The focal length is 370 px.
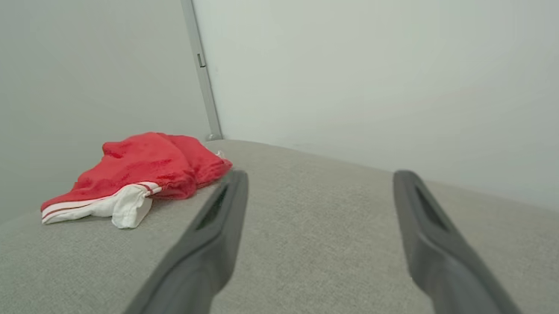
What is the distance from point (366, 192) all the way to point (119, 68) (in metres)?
0.659

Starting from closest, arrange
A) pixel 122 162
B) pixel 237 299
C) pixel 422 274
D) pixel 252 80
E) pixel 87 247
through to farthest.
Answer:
pixel 422 274 → pixel 237 299 → pixel 87 247 → pixel 122 162 → pixel 252 80

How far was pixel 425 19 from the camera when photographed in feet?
1.835

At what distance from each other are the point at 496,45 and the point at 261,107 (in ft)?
1.796

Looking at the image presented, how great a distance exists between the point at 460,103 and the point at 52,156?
78.8cm

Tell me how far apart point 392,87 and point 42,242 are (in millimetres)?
561

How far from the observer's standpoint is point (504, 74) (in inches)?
19.80

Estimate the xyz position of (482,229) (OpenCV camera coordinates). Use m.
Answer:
(0.198, 0.071, 0.336)

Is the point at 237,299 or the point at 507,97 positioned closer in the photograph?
the point at 237,299

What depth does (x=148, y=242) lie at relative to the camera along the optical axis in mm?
390

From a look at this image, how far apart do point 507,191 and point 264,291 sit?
18.09 inches

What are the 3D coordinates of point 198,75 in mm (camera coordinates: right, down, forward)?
(-214, -216, 993)

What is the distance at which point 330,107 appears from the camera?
754 mm

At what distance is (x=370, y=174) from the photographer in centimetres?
48.9

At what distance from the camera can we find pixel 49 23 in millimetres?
729

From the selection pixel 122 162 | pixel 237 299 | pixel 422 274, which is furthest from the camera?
pixel 122 162

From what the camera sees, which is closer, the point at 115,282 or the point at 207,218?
the point at 207,218

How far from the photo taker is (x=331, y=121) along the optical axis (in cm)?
76.5

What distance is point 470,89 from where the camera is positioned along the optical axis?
0.543m

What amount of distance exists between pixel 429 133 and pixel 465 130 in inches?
2.47

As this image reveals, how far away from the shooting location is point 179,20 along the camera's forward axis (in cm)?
92.3

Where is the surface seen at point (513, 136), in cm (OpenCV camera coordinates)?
(35.7, -3.2, 52.0)
